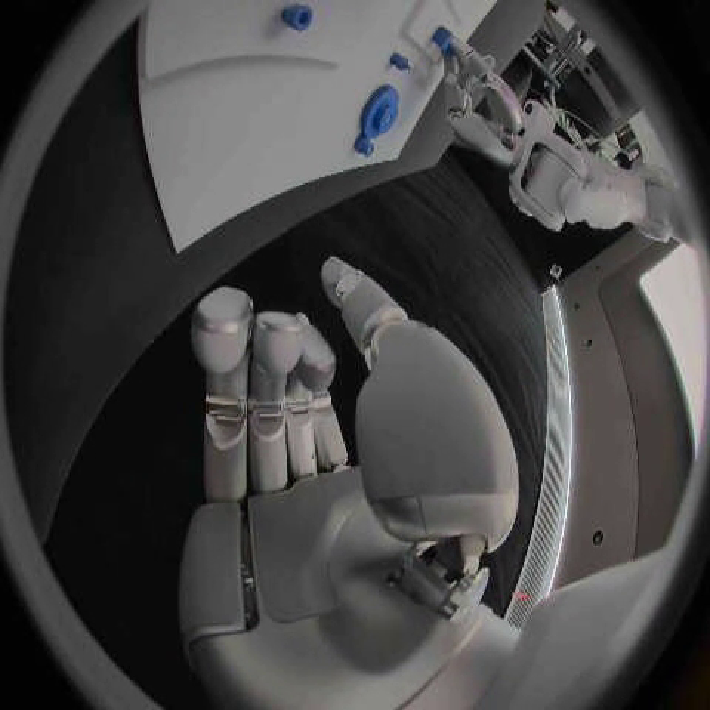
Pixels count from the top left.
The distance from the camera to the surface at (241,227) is 0.2 meters.
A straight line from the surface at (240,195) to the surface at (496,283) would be 1.8 meters long.
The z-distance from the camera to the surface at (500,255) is 1.5 meters.
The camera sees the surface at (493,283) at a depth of 1.3 meters.
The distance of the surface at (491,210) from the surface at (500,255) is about 0.7 meters.
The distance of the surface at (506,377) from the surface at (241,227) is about 1.5 meters.
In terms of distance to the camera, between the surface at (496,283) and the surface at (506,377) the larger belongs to the surface at (496,283).
